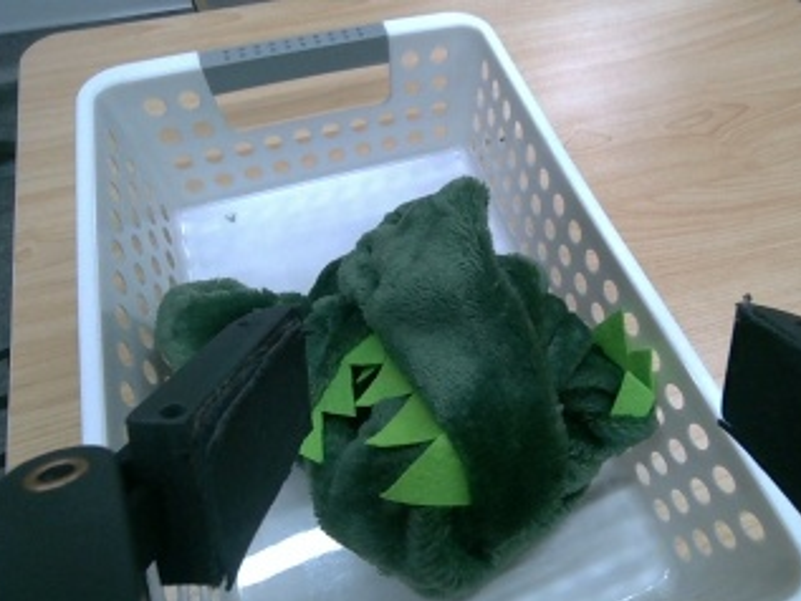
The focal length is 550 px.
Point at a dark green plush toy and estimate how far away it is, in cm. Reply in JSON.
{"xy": [481, 400], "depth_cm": 12.6}
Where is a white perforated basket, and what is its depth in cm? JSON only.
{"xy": [213, 200], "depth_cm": 27.3}
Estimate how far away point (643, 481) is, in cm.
20.7
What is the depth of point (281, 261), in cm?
26.1
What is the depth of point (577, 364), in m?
0.166
